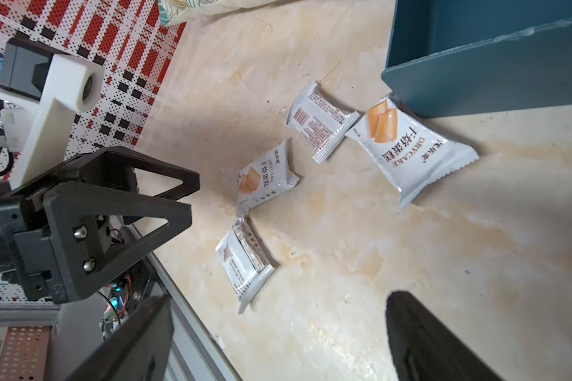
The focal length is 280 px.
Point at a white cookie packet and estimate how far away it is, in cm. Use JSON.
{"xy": [414, 155], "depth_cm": 19.6}
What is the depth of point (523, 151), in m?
0.168
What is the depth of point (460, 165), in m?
0.178
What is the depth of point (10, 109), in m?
0.182
